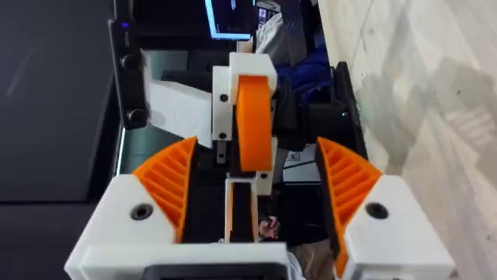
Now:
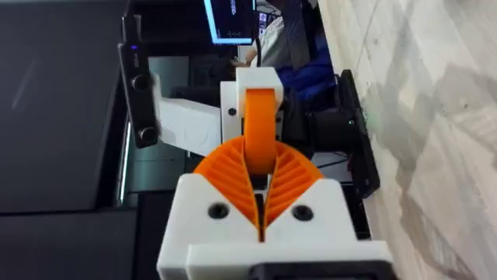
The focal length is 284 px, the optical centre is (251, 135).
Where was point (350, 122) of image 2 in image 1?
[344, 114]
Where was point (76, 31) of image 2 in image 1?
[74, 21]
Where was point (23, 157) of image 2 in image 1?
[16, 146]
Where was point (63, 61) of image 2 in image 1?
[59, 50]
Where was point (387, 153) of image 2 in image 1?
[379, 145]
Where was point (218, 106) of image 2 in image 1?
[210, 91]
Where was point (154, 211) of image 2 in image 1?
hidden
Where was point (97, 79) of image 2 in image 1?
[93, 70]
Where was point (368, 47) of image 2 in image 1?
[364, 38]
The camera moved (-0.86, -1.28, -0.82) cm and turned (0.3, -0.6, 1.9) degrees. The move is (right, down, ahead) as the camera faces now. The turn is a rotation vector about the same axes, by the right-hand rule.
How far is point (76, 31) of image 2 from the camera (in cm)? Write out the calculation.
Match in image 1: (74, 21)
Lens distortion: small
With the camera's turn undone = (74, 21) rotated by (-0.3, 0.6, -1.9) degrees = (75, 29)
Disparity in y = 29 - 31 = -2 px, too small to triangulate
Depth ≈ 256.5 cm
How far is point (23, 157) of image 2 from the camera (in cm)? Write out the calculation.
Match in image 1: (16, 146)
Lens distortion: small
With the camera's turn undone = (16, 146) rotated by (-0.3, 0.6, -1.9) degrees = (21, 155)
Disparity in x = 21 - 23 = -2 px, too small to triangulate
Depth ≈ 217.2 cm
